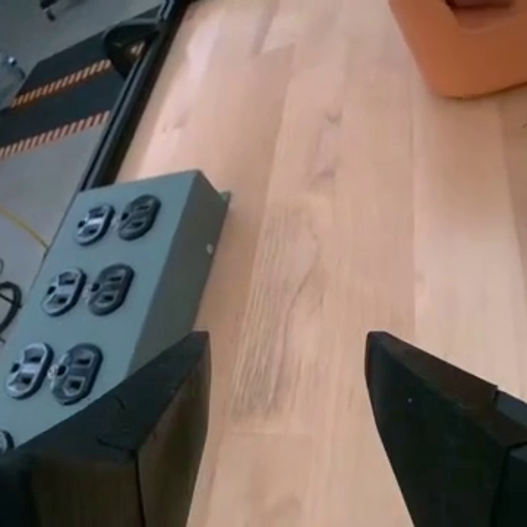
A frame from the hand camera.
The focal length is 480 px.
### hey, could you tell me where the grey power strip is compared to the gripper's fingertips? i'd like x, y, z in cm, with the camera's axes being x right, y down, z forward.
(-9.9, 1.5, 15.1)

